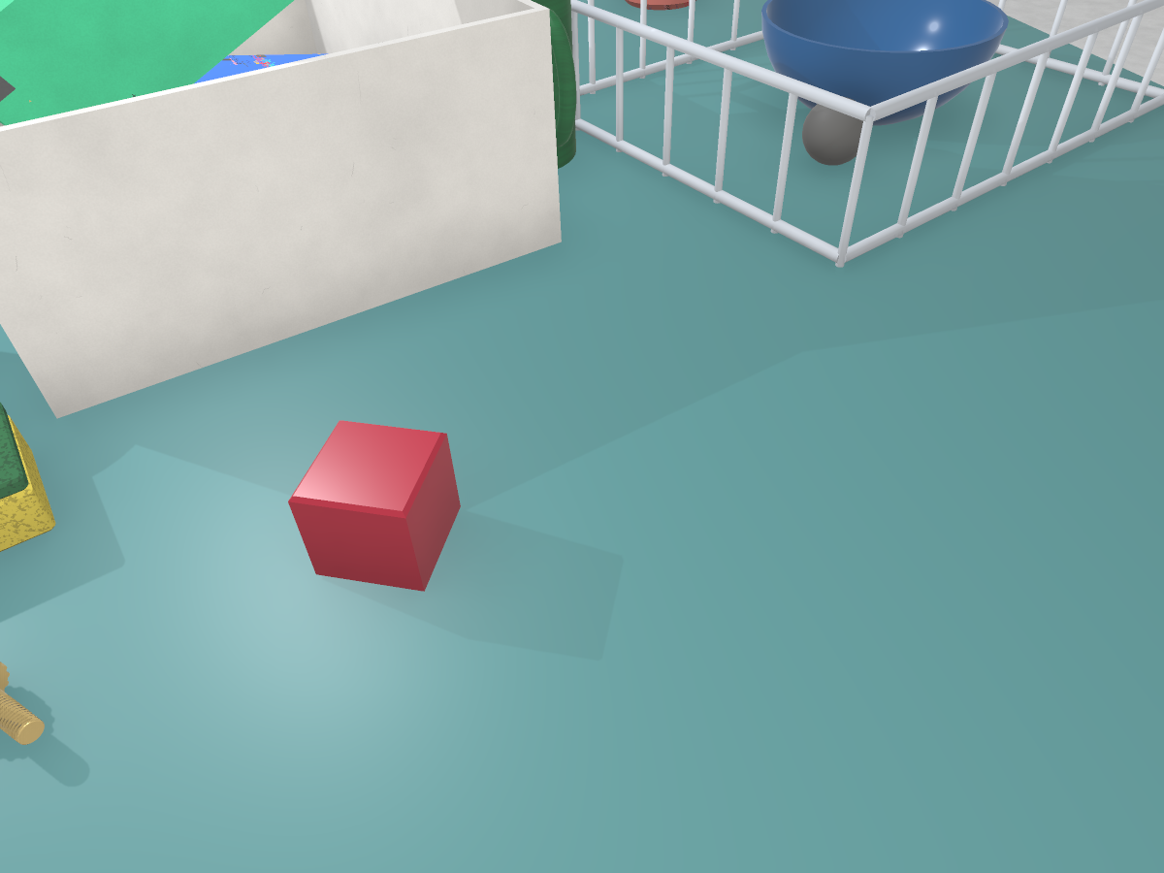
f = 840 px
The depth of the ball at x=831, y=136 is 19.8 inches.
The depth of the spot at x=327, y=501 is 10.7 inches.
The depth of the bolt at x=16, y=715 is 9.8 inches.
The depth of the bowl at x=880, y=33 is 24.4 inches.
The depth of the cube at x=377, y=504 is 10.6 inches.
The depth of the spot at x=173, y=349 is 15.0 inches.
The actual distance between the cube at x=377, y=504 and the bowl at x=880, y=33 is close to 21.8 inches.
Measured from the camera, the farther of the spot at x=423, y=48 and the spot at x=807, y=1 is the spot at x=807, y=1.
